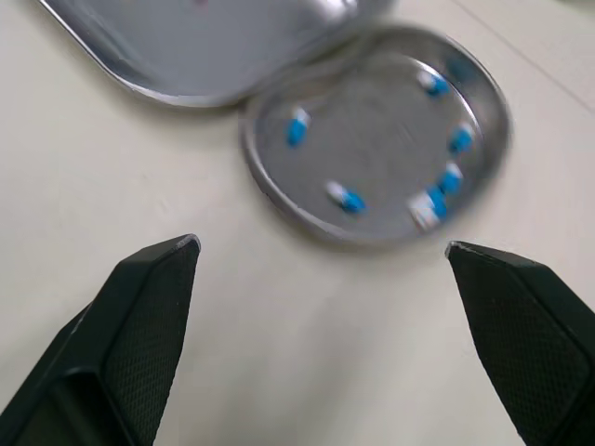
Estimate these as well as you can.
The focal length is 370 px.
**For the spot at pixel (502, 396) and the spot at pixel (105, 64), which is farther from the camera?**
The farther one is the spot at pixel (105, 64).

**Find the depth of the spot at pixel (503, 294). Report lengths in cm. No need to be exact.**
That's 8 centimetres.

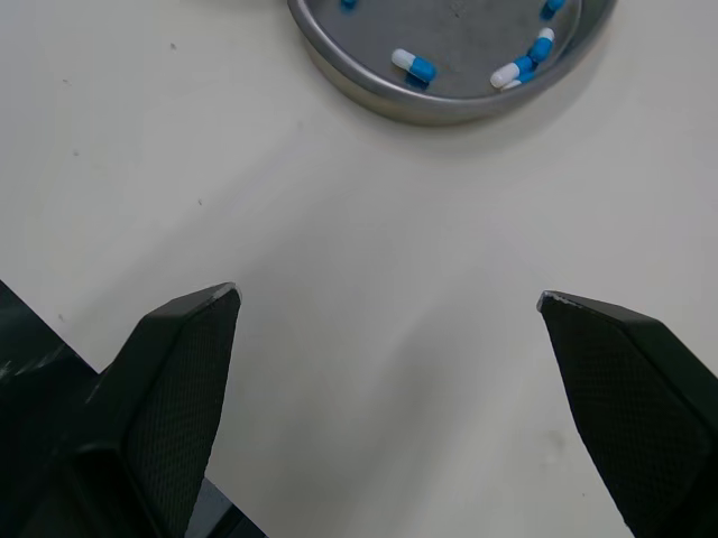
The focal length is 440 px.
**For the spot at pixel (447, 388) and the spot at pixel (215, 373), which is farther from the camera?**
The farther one is the spot at pixel (447, 388).

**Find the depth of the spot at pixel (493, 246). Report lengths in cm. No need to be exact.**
That's 17 centimetres.

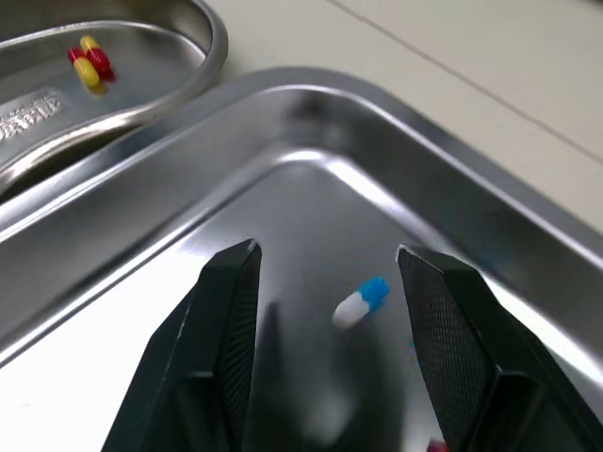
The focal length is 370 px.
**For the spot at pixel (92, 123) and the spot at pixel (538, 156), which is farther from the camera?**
The farther one is the spot at pixel (538, 156).

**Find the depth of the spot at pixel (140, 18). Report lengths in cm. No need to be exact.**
That's 18 centimetres.

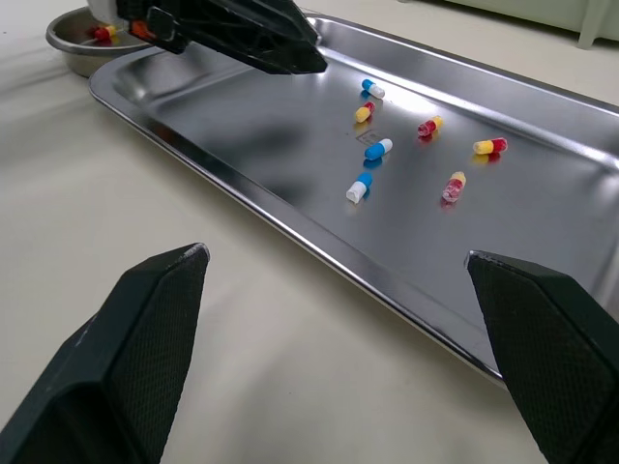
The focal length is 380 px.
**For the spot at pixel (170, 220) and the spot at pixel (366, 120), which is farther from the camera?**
The farther one is the spot at pixel (366, 120).

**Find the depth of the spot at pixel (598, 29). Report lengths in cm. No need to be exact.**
That's 35 centimetres.

